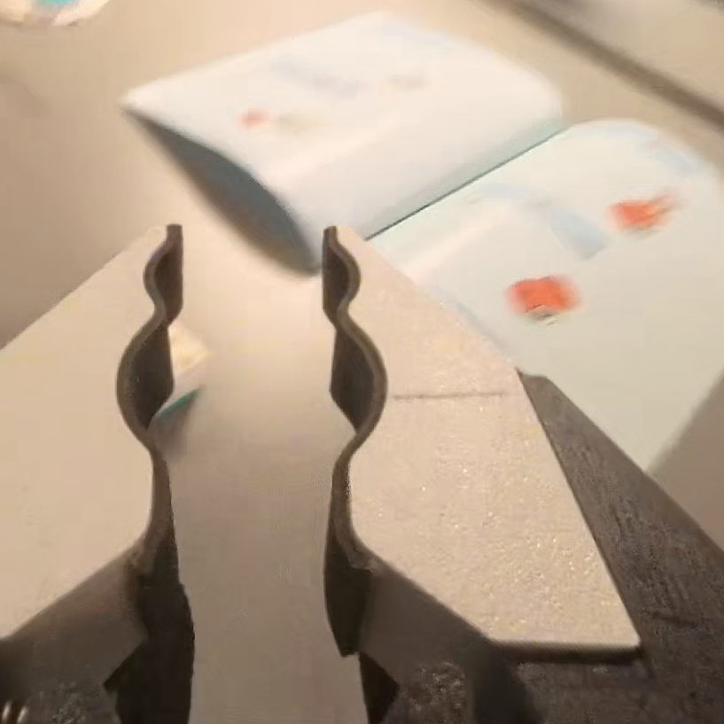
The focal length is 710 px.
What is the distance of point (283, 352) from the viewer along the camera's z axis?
0.229 metres

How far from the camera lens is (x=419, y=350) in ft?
0.333

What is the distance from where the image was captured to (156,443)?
19.7cm

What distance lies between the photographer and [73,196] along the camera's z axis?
246 mm

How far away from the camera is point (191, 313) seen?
9.00 inches

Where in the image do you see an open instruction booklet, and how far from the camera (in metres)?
(417, 146), 0.298 metres

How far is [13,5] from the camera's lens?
0.995 ft

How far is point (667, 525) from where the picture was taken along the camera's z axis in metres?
0.082

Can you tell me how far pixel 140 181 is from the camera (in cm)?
26.1
